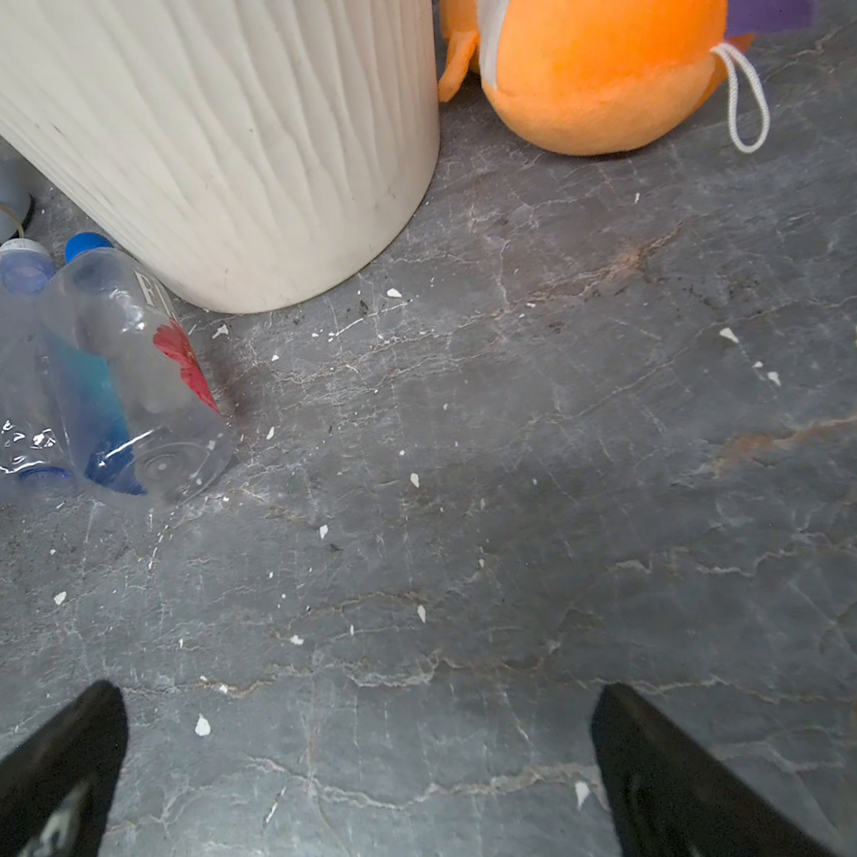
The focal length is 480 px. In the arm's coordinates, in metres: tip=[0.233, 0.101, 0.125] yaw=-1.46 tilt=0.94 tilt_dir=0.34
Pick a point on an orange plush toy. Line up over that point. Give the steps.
Orange plush toy: at (594, 73)
Where the gripper would land: (438, 683)
Gap right in the picture ≈ 0.090 m
Gap up in the picture ≈ 0.215 m
Picture right, in the arm's axes = (cos(yaw), sin(yaw)) = (cos(-1.46), sin(-1.46)) = (0.111, -0.994)
Picture up, in the arm's axes = (-sin(yaw), cos(yaw)) = (0.994, 0.111)
Move = gap right * picture right + gap up * picture up = 0.090 * (0.111, -0.994) + 0.215 * (0.994, 0.111) = (0.224, -0.066) m
New position = tip + move = (0.233, 0.101) + (0.224, -0.066) = (0.457, 0.035) m
Distance to move = sqrt(0.224^2 + (-0.066)^2) = 0.234 m
Already lined up (within 0.02 m)? 0.234 >= 0.02, so no
